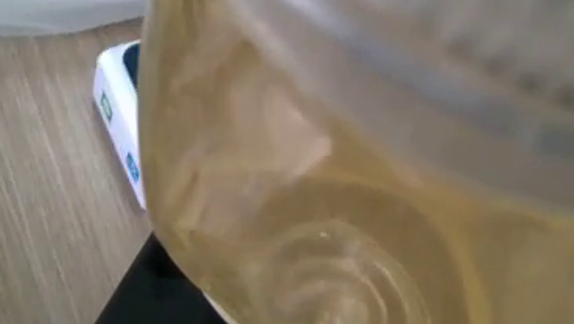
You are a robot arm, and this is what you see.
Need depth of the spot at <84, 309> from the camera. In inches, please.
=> The estimated depth of the spot at <84, 309> from the camera is 12.4 inches.
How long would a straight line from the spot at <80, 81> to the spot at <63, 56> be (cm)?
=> A straight line from the spot at <80, 81> to the spot at <63, 56> would be 2.2 centimetres long.
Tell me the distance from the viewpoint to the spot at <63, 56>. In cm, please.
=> The spot at <63, 56> has a depth from the camera of 37.3 centimetres.
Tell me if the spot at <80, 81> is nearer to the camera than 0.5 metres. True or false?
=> True.
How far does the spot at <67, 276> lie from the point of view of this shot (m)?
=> Along the camera's viewing axis, the spot at <67, 276> is 0.320 metres out.
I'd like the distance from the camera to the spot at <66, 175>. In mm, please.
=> The spot at <66, 175> is at a depth of 342 millimetres.
